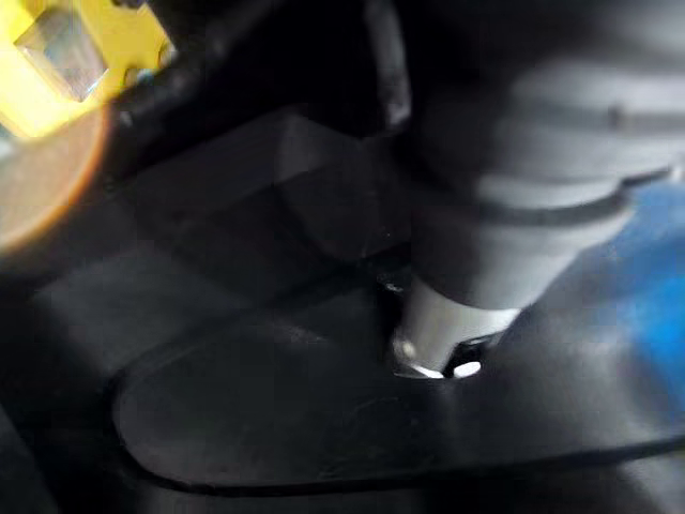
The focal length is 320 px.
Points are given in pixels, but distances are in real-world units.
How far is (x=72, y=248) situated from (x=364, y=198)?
0.099 metres

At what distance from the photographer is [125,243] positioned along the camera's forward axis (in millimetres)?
107

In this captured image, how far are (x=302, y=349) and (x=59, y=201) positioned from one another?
9.6cm

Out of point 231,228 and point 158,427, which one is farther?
point 158,427

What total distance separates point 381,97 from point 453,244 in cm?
3.9

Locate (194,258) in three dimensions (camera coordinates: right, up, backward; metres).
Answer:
(-0.054, 0.002, -0.111)

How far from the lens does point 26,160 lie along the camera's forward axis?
0.098m

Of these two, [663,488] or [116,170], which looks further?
[663,488]

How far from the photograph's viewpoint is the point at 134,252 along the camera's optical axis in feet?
0.361

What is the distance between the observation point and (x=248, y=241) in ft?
0.353

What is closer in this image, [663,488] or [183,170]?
[183,170]

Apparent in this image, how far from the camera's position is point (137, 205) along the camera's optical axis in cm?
9.9

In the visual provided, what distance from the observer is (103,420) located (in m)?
0.155

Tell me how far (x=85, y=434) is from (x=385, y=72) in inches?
8.53

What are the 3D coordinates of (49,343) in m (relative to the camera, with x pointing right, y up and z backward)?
(-0.128, -0.033, -0.137)

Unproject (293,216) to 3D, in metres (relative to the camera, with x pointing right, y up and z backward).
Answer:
(-0.018, 0.015, -0.102)

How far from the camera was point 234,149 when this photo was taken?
9.0 cm

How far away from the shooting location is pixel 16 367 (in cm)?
13.7

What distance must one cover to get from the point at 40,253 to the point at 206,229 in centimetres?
5.7

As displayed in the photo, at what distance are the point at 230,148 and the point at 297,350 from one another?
3.38 inches

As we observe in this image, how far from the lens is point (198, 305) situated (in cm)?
12.3
